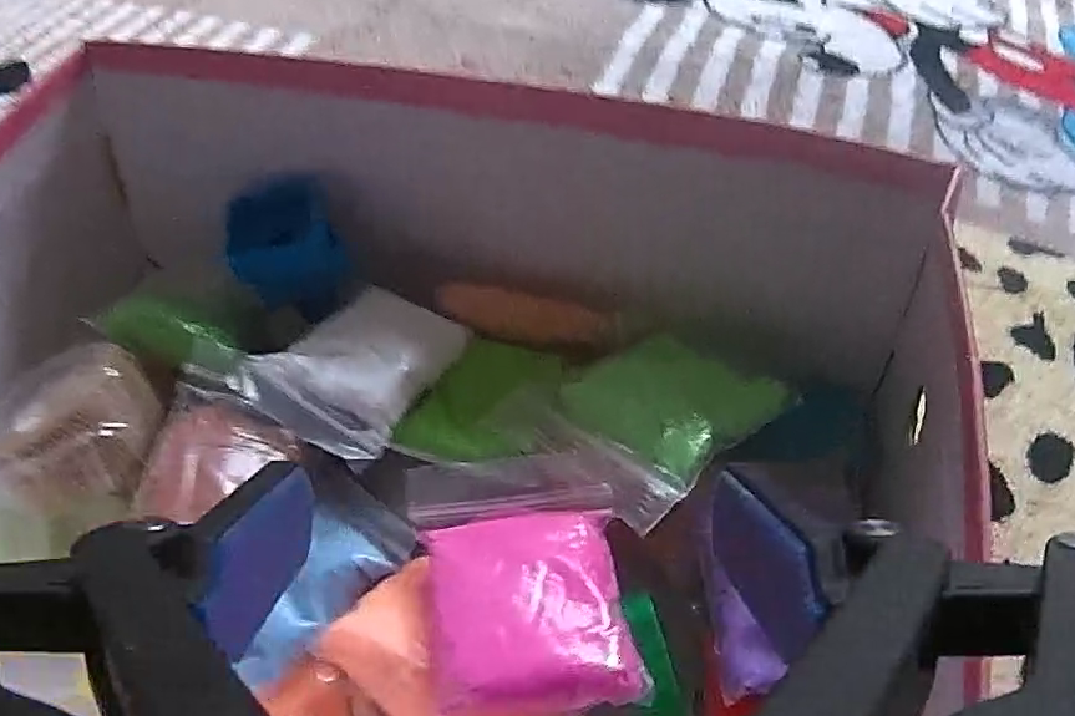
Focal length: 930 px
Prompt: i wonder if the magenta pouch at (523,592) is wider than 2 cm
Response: yes

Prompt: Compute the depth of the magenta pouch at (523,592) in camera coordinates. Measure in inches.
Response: 7.6

